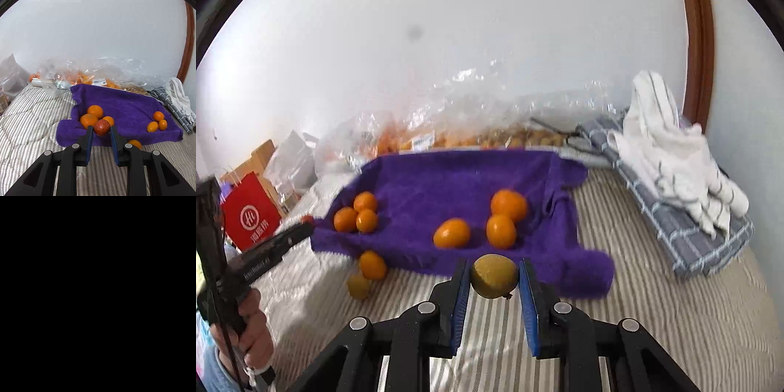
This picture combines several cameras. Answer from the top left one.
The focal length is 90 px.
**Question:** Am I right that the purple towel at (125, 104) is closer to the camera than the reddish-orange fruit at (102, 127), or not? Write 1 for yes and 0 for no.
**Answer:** 0

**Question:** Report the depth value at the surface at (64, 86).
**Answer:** Approx. 0.319 m.

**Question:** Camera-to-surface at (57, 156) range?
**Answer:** Approx. 0.065 m.

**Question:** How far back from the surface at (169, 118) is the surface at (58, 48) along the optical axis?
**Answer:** Approx. 0.120 m.

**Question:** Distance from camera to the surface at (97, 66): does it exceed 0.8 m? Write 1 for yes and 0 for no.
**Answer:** 0

